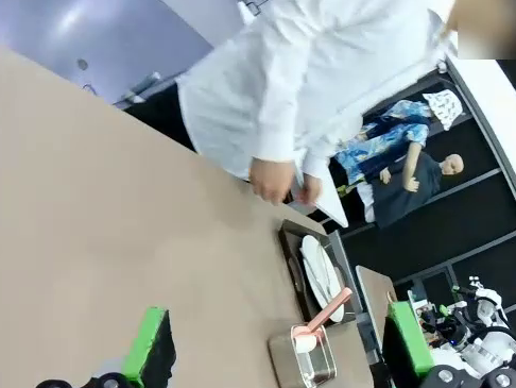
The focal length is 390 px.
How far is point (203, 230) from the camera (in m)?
0.64
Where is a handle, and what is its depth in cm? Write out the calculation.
Position in the image: (345, 292)
Edges: (309, 330), (350, 289)
Size in pixels = sqrt((350 - 309)**2 + (330 - 289)**2) = 58 px
Physical size ~ 11.2 cm
Distance from the camera = focal length * physical size / size in pixels = 390 * 11.2 / 58 = 75.3 cm
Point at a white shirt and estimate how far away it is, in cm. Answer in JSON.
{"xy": [341, 39], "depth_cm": 71.9}
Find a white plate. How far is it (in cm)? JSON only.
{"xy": [320, 270], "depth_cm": 105.2}
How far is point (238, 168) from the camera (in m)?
0.91
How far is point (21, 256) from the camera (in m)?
0.31
